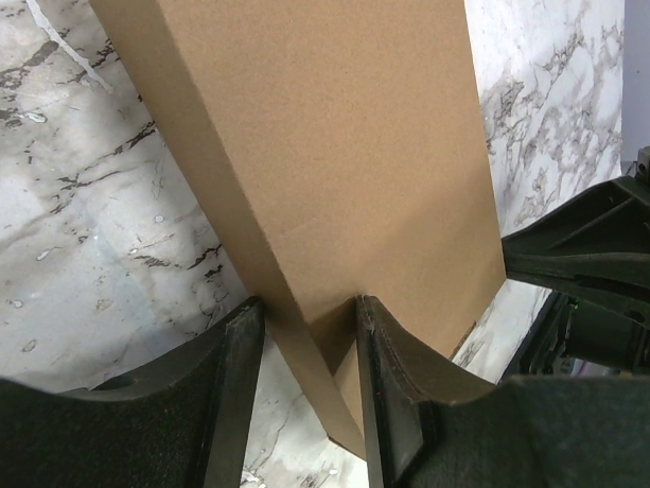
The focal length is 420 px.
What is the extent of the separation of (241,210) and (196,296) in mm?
38

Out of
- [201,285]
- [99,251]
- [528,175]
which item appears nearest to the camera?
[99,251]

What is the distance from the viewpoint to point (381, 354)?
0.299ft

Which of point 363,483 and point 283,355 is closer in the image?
point 283,355

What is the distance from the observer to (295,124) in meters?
0.117

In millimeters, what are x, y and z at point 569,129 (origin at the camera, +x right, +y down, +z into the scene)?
(226, -105, 381)

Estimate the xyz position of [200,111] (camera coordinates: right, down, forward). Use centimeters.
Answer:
(-3.0, -3.2, 10.1)

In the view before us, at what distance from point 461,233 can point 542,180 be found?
20.2cm

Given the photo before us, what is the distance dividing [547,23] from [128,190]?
335mm

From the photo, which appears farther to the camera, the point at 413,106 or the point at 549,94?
the point at 549,94

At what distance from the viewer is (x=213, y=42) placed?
9.8 centimetres

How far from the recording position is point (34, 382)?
0.106 meters

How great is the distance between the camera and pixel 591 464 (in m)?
0.029

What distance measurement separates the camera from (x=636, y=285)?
19.8 cm

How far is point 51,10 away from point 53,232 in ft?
0.175

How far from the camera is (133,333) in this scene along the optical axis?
12.2 cm

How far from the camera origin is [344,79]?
0.128m

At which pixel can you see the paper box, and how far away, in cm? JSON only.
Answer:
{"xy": [335, 153], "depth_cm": 12.9}
